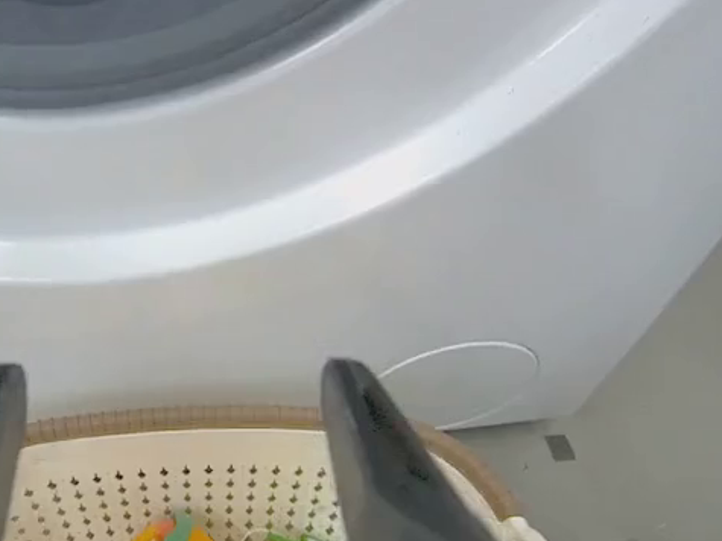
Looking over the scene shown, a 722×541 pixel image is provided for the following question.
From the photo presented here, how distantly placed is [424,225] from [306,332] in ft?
0.284

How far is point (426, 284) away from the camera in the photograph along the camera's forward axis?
1.250 ft

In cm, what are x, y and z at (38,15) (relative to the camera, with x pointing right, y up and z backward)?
(-12.3, 9.8, -27.3)

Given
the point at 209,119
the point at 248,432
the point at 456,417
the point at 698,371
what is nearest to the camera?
the point at 209,119

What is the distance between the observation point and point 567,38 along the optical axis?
30.5 centimetres

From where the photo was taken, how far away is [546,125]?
317 mm

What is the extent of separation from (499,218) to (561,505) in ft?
0.902

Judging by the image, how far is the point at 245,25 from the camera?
10.49 inches

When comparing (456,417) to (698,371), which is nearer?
(456,417)

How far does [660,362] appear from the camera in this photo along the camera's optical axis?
24.95 inches

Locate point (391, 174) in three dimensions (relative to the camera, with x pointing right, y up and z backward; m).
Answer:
(0.010, 0.040, -0.326)

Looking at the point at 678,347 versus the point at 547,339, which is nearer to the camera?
the point at 547,339

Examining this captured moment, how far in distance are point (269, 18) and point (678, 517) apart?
1.494ft

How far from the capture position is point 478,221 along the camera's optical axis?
0.353 m

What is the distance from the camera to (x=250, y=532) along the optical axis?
444mm

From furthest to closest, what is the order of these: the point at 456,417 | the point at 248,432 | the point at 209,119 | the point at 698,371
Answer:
the point at 698,371, the point at 456,417, the point at 248,432, the point at 209,119

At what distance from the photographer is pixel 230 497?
42.0cm

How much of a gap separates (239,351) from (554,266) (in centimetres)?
16.2

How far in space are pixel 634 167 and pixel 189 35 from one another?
7.81 inches

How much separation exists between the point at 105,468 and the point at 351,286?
6.55 inches

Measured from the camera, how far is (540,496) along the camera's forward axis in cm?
54.3

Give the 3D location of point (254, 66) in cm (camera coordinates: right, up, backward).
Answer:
(-4.1, 7.6, -28.4)

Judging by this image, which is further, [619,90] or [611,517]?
[611,517]
